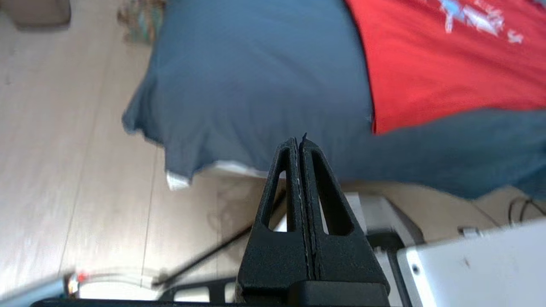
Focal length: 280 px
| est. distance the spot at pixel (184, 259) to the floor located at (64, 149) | 505 mm. |
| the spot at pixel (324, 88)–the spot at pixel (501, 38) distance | 408 mm. |
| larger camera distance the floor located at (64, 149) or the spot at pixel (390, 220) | The floor located at (64, 149). |
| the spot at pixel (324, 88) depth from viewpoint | 430 mm. |
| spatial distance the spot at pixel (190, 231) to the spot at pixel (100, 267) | 252 mm. |
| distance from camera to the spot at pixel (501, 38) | 543 mm. |
